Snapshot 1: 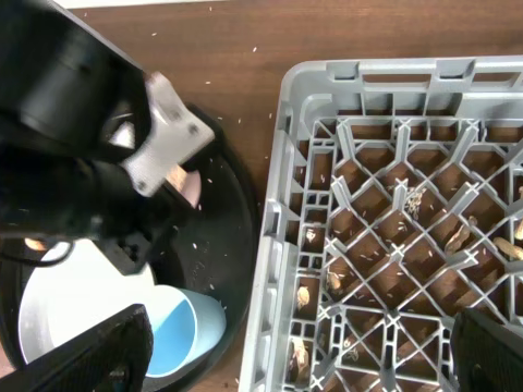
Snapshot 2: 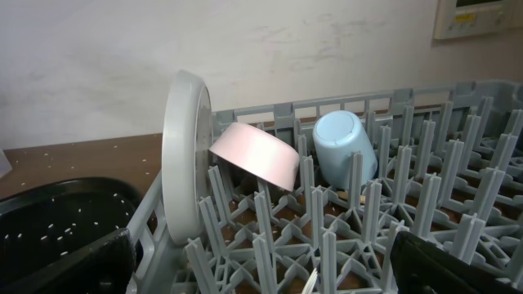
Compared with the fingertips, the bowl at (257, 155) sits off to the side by 0.1 inches left.
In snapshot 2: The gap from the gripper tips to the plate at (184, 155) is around 6.2 inches.
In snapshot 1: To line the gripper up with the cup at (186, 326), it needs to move 4.2 inches left.
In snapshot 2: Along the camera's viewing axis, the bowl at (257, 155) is 11.5 inches out.
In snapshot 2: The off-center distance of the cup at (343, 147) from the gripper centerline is 3.7 inches right.
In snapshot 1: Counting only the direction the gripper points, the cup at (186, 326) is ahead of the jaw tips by 7.1 inches.
